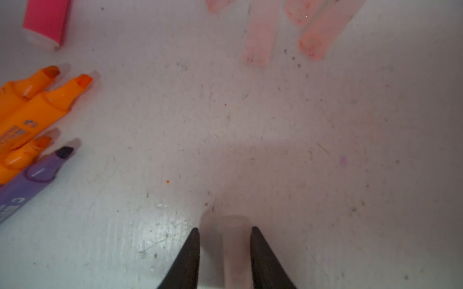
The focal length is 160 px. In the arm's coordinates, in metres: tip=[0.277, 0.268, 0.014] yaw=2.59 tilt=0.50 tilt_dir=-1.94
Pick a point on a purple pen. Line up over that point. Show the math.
Purple pen: pixel (34, 178)
Spot straight below the gripper: (221, 231)
Offset right in the picture ≈ -0.110 m
Offset up in the picture ≈ 0.032 m
Picture right, in the arm's axes = (cos(yaw), sin(yaw)) = (cos(2.59), sin(2.59)) = (-0.852, 0.524)
Picture up, in the arm's axes = (-sin(yaw), cos(yaw)) = (-0.524, -0.852)
Move = offset right × picture right + offset up × picture up = -0.110 × (-0.852, 0.524) + 0.032 × (-0.524, -0.852) = (0.077, -0.085) m
Goal = tip + move = (0.277, 0.268) + (0.077, -0.085) = (0.354, 0.183) m
Length of the move = √(0.077² + (-0.085)²) = 0.115 m
Lined up before moving (within 0.02 m)? 0.115 ≥ 0.02, so no
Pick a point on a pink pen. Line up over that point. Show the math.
Pink pen: pixel (338, 12)
Spot straight below the gripper: (221, 231)
Offset right in the picture ≈ 0.069 m
Offset up in the picture ≈ 0.121 m
Picture right, in the arm's axes = (cos(yaw), sin(yaw)) = (cos(2.59), sin(2.59)) = (-0.852, 0.524)
Picture up, in the arm's axes = (-sin(yaw), cos(yaw)) = (-0.524, -0.852)
Move = offset right × picture right + offset up × picture up = 0.069 × (-0.852, 0.524) + 0.121 × (-0.524, -0.852) = (-0.122, -0.067) m
Goal = tip + move = (0.277, 0.268) + (-0.122, -0.067) = (0.155, 0.201) m
Length of the move = √((-0.122)² + (-0.067)²) = 0.139 m
Lined up before moving (within 0.02 m)? 0.139 ≥ 0.02, so no
